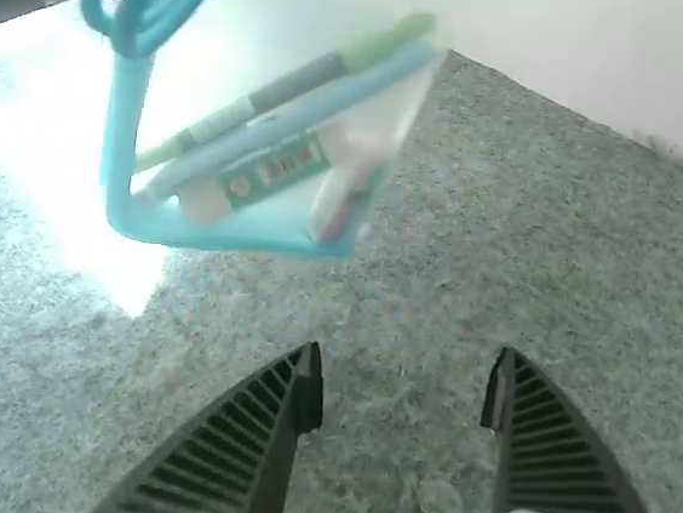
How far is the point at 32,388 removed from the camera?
11.59 inches

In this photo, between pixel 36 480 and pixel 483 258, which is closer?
pixel 36 480

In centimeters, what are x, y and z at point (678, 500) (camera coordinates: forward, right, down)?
(25.6, 16.3, 11.8)

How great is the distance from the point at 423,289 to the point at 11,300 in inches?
9.54

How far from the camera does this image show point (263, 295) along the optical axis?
0.331 metres

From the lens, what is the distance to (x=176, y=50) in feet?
1.623

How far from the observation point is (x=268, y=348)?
1.010ft

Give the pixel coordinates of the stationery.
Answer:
[271, 131]

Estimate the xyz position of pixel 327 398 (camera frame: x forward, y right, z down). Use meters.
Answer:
(0.289, -0.007, 0.075)

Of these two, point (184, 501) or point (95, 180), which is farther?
point (95, 180)

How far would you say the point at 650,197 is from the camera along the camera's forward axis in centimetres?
38.2

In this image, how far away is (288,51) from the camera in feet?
1.641

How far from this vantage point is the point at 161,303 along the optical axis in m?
0.327

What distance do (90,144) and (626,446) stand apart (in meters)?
0.401

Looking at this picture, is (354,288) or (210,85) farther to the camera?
(210,85)

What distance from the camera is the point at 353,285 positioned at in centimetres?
33.5

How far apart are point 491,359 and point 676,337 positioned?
112 mm

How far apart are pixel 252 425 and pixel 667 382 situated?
275mm
